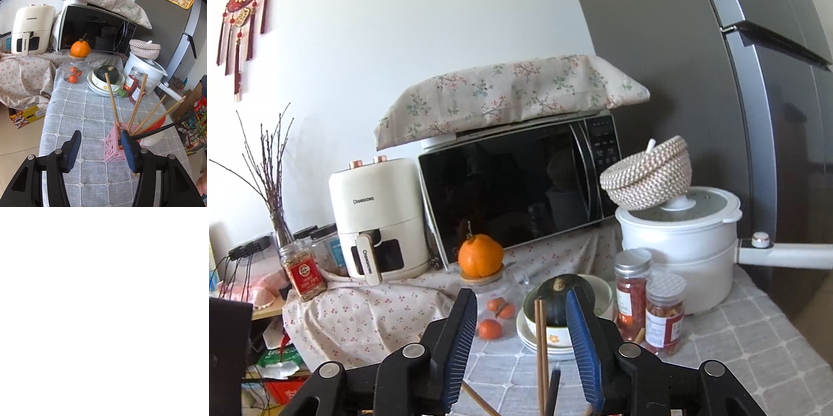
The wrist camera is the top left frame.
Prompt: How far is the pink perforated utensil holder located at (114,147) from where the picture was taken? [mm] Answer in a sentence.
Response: The range from the camera to the pink perforated utensil holder located at (114,147) is 189 millimetres.

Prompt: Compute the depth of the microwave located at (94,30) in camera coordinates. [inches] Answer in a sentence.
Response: The distance between the lens and the microwave located at (94,30) is 16 inches.

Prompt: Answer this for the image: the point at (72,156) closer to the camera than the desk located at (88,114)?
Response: yep

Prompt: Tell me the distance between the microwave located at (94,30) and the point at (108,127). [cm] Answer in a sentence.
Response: The microwave located at (94,30) and the point at (108,127) sit about 49 centimetres from each other.

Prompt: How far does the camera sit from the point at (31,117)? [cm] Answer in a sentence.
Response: In camera coordinates, the point at (31,117) has a depth of 51 centimetres.

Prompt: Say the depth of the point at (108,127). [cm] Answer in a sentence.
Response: The z-distance from the camera to the point at (108,127) is 33 centimetres.

